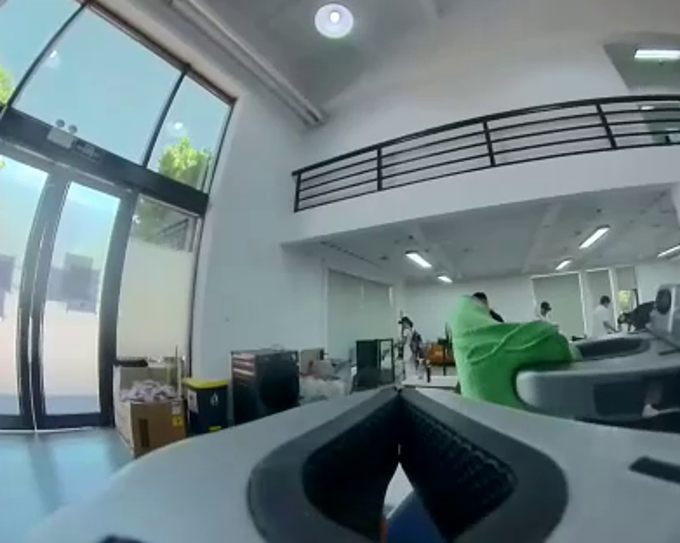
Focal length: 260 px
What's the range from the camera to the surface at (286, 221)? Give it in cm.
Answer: Somewhere near 399.4 cm.
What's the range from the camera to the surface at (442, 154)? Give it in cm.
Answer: Somewhere near 288.7 cm.
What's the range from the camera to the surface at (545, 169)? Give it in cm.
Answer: Somewhere near 207.5 cm.
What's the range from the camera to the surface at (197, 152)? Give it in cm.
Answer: Somewhere near 314.5 cm.
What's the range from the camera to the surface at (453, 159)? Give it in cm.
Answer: Somewhere near 279.7 cm.
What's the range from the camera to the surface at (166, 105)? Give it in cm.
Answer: Somewhere near 270.9 cm.
